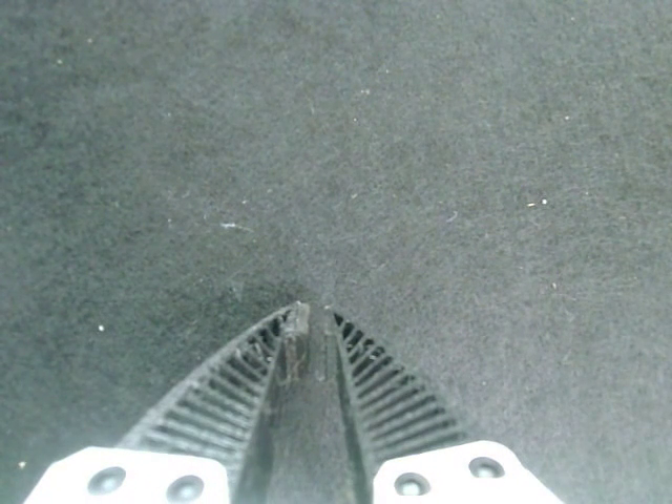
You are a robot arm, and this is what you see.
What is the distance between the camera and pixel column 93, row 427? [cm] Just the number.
13.5

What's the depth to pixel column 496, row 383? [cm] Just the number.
14.0

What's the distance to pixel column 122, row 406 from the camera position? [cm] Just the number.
13.6

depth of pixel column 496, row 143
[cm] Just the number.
14.8

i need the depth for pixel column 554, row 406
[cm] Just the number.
14.0

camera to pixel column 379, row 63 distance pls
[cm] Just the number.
14.9

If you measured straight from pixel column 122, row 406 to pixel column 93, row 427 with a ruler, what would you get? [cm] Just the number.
1.0

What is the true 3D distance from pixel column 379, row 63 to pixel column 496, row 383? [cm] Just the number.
10.3

